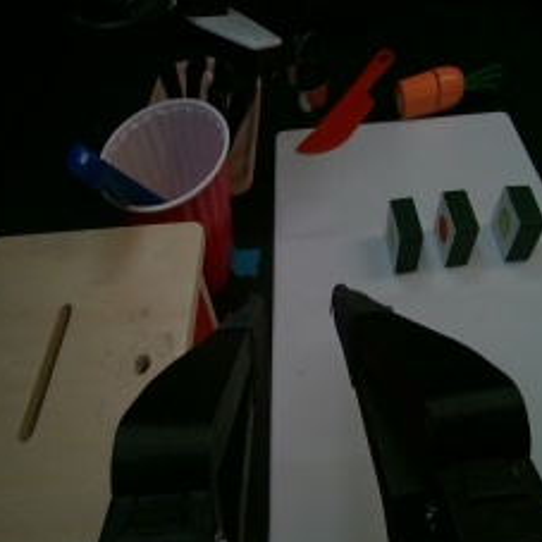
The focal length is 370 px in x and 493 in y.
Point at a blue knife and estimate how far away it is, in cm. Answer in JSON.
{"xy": [94, 173], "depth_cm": 19.6}
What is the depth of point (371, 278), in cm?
31.4
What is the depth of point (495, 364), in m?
0.263
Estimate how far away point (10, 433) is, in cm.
17.3
